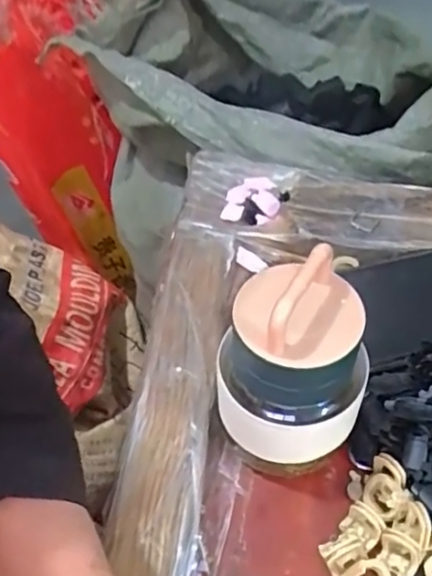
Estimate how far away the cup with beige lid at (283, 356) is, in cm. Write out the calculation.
Opposite edges: (314, 246), (314, 462)
Physical size: about 10.6 cm
Size in the image = 462 - 246 = 216 px
Focal length: about 600 px
Depth = focal length * physical size / size in the image = 600 * 10.6 / 216 = 29.4 cm
